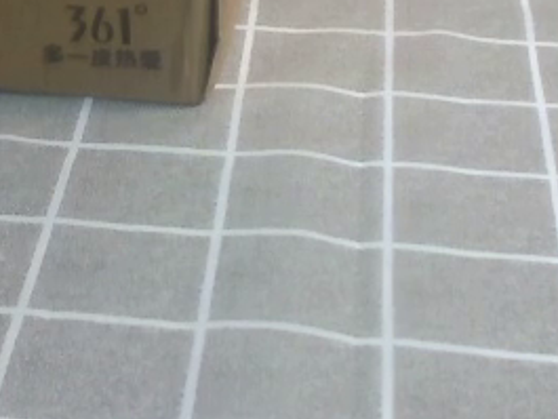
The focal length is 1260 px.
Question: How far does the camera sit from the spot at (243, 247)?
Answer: Estimated at 35.2 centimeters.

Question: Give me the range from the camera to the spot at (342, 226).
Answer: Roughly 36.2 centimeters from the viewpoint.

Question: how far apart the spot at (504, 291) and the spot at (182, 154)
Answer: roughly 10.6 centimeters

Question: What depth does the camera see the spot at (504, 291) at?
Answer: The spot at (504, 291) sits about 34.3 centimeters away.

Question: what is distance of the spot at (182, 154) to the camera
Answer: 38.6 centimeters from the camera.

